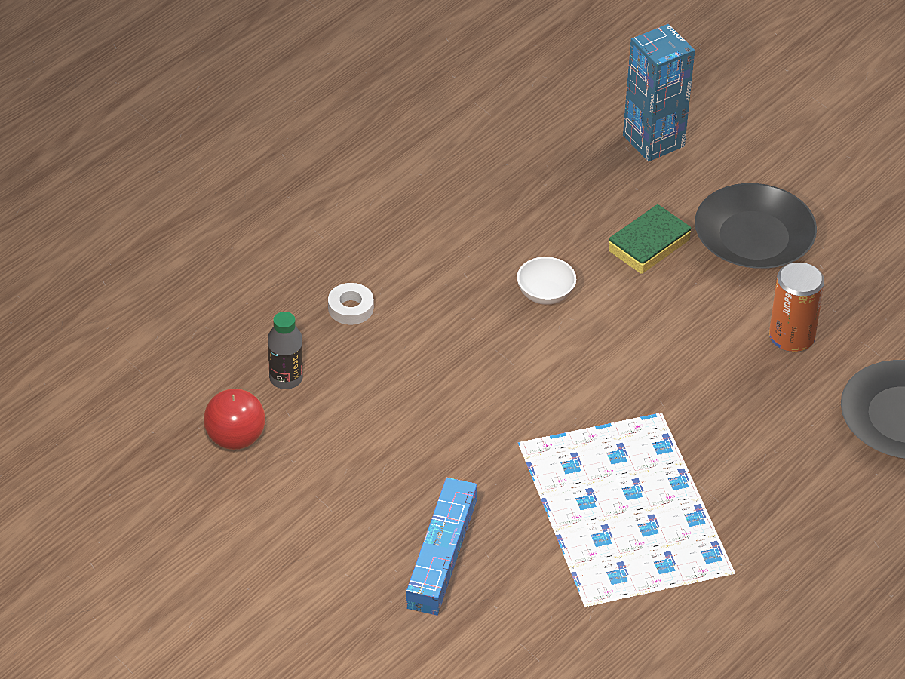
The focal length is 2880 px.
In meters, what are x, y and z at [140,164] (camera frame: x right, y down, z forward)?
(-0.469, -0.263, 4.336)

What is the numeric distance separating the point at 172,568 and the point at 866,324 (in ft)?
3.51

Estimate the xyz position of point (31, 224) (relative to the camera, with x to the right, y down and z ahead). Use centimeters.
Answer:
(-62.0, -16.9, 424.4)

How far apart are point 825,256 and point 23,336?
1171 mm

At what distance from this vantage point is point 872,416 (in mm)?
4011

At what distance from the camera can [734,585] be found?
3804 mm

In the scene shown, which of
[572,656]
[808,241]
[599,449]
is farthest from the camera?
[808,241]

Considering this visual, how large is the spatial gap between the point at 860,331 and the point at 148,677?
115.8cm

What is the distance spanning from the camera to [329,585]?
3.79m

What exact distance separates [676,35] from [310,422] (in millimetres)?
822

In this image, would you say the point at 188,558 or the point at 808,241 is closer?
the point at 188,558

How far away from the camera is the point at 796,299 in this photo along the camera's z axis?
4.02 metres

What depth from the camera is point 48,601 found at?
3763 millimetres

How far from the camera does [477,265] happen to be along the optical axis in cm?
420.4

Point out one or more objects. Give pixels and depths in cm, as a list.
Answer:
- bottle (285, 352): 397.5 cm
- sponge (649, 238): 421.1 cm

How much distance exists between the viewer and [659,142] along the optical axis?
4.35m

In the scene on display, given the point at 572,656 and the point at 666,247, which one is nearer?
the point at 572,656

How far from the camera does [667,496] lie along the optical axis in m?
3.91
